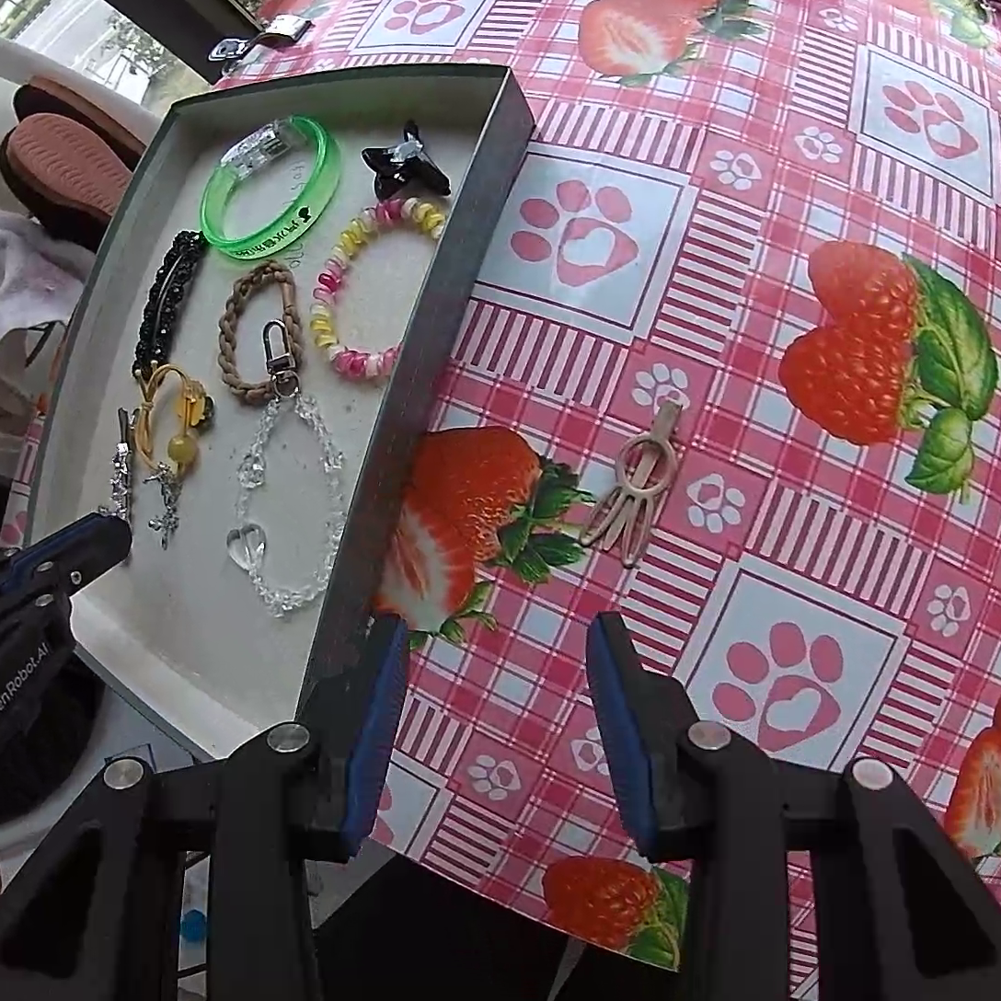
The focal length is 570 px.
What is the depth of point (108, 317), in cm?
25.3
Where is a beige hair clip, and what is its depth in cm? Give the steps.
Position in the image: (635, 487)
Opposite edges: (609, 551), (676, 403)
Size in the image = sqrt((676 - 609)**2 + (551 - 403)**2) = 162 px
True size ~ 5.4 cm
Depth = focal length * true size / size in the image = 570 * 5.4 / 162 = 19.0 cm
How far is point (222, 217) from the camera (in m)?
0.241
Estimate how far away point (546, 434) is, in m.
0.194
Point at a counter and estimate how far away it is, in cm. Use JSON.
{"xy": [833, 165], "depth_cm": 16.6}
